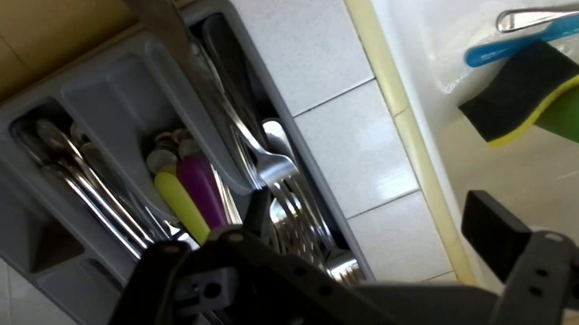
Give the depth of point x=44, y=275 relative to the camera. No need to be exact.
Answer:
29 centimeters, roughly.
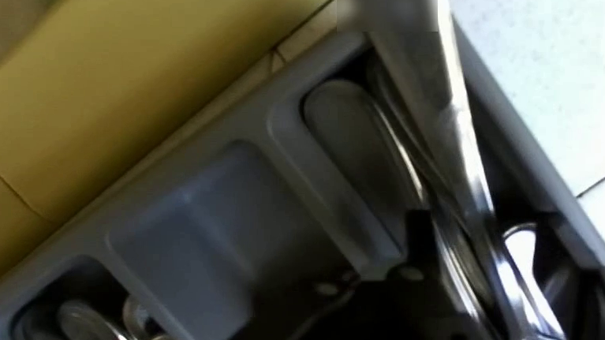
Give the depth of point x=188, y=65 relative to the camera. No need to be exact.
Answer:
21 centimeters, roughly.
